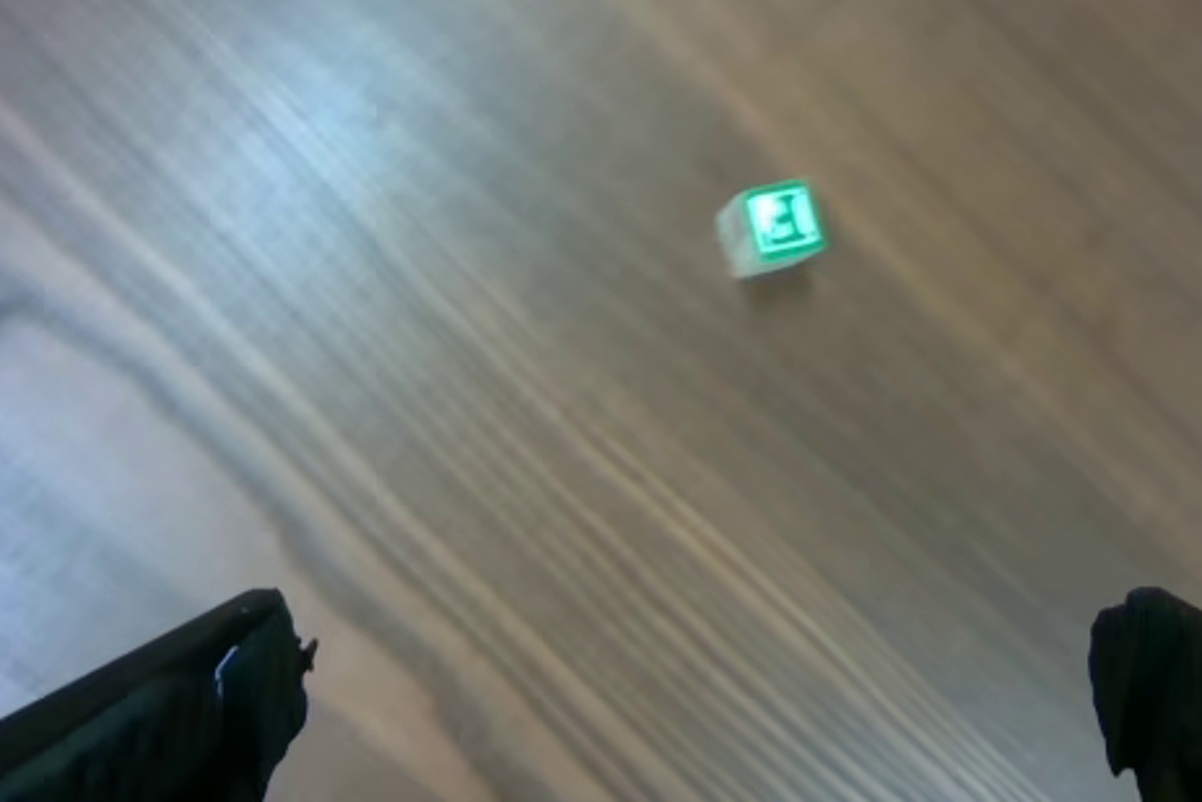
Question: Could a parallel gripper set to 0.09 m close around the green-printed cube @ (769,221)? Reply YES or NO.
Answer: YES

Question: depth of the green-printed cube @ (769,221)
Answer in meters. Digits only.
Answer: 0.333

